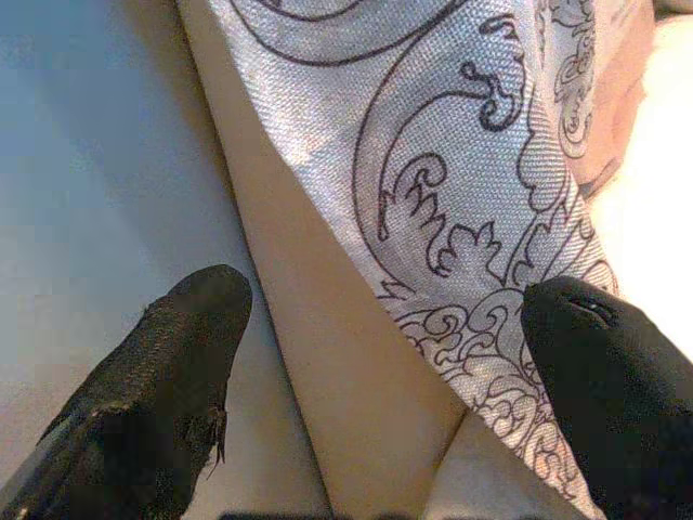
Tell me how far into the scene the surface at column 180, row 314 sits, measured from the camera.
Its depth is about 7.6 cm.
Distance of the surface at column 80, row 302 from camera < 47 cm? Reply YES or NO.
YES
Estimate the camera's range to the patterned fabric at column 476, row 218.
12.6 cm.
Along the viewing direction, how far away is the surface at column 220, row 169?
25.9 cm, roughly.
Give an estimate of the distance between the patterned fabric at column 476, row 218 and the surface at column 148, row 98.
It comes to 17.4 cm.
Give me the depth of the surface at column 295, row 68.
Looks like 10.8 cm.
